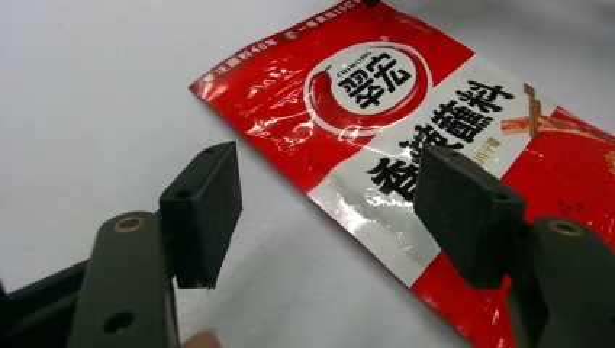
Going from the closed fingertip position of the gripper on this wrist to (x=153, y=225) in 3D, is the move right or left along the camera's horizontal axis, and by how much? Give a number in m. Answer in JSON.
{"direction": "left", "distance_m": 0.040}

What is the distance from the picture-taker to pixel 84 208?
141 millimetres

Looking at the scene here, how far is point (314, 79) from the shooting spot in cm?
18.3

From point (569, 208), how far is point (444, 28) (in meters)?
0.156

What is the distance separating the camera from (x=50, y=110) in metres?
0.170

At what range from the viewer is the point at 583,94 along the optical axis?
7.97 inches

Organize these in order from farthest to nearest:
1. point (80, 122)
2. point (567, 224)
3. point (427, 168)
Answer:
point (80, 122)
point (427, 168)
point (567, 224)

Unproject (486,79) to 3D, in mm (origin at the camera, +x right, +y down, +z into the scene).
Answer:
(109, -58, 190)

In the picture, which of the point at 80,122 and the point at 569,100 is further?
the point at 569,100

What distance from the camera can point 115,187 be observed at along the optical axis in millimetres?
147

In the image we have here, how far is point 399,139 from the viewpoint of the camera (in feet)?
0.526

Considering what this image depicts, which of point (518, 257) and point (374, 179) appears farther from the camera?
point (374, 179)

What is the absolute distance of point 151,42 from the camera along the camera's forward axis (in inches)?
8.04

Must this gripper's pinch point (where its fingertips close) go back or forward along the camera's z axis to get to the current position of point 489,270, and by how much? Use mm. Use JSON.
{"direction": "back", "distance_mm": 28}

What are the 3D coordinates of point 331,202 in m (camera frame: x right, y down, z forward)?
(0.011, 0.013, 0.144)

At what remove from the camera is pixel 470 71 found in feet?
0.636

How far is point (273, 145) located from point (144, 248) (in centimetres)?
10.0

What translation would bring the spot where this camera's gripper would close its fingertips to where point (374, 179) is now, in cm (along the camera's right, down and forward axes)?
(2.7, 0.7, 3.9)

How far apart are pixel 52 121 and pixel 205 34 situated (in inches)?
4.10

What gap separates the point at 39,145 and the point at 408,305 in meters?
0.191

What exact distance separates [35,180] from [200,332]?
109 mm

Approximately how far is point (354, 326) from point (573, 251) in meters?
0.081

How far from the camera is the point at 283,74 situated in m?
0.185

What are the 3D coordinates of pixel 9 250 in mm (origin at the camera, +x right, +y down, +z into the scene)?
(-124, 31, 130)

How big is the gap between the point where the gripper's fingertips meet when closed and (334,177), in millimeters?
42

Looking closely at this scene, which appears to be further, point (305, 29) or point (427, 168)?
point (305, 29)

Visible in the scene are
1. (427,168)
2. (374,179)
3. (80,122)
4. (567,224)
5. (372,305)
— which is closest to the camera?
(567,224)
